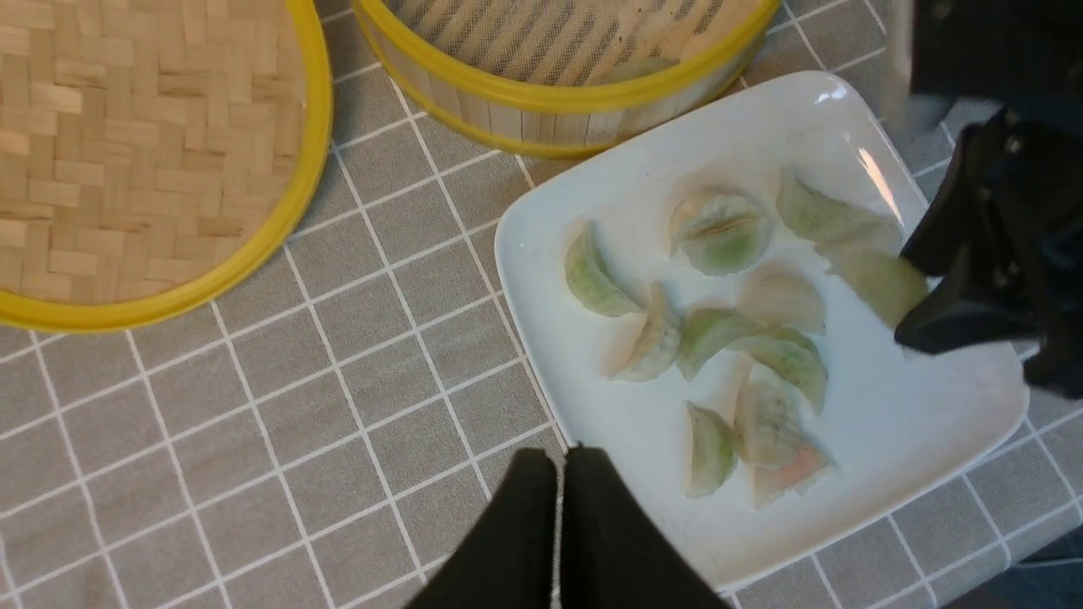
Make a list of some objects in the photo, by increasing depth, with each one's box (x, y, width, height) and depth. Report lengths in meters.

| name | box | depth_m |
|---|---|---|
| white rectangular plate | [496, 72, 533, 518] | 0.412 |
| round bamboo steamer basket | [354, 0, 425, 158] | 0.424 |
| round bamboo steamer basket | [0, 0, 332, 332] | 0.426 |

